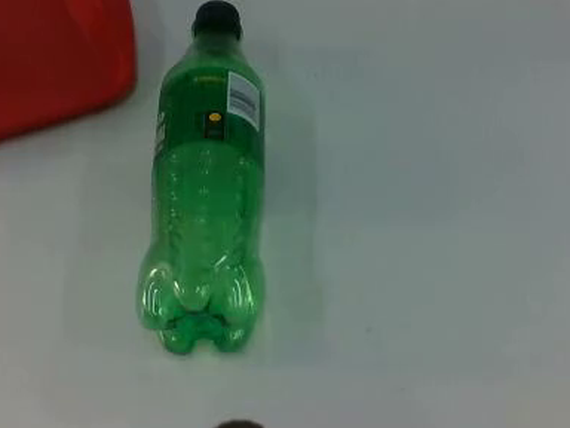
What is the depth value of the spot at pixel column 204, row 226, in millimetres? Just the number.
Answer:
441
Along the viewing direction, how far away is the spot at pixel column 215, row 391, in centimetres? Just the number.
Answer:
44.1
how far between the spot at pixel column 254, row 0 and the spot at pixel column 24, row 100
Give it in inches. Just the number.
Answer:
7.1
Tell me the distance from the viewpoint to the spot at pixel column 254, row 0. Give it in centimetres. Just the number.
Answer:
64.6
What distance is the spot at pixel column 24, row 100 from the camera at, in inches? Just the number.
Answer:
22.5
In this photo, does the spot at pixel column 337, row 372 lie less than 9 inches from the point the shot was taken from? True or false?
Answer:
False
